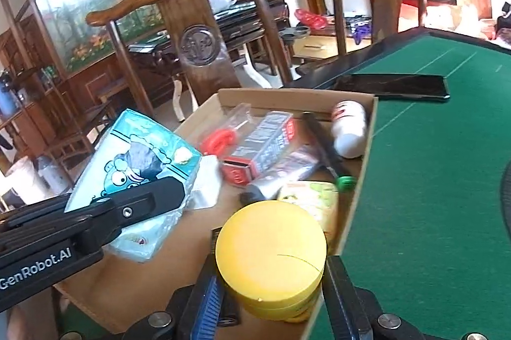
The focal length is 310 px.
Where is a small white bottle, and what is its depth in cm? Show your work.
Pixel: (348, 116)
Edge pixels: (331, 129), (366, 129)
Apparent span = 366 - 331 = 35 px
Actual span ~ 3.3 cm
Depth = focal length * actual span / apparent span = 310 * 3.3 / 35 = 29.2 cm
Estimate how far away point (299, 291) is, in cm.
9.5
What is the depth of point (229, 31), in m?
1.550
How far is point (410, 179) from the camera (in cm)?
25.5
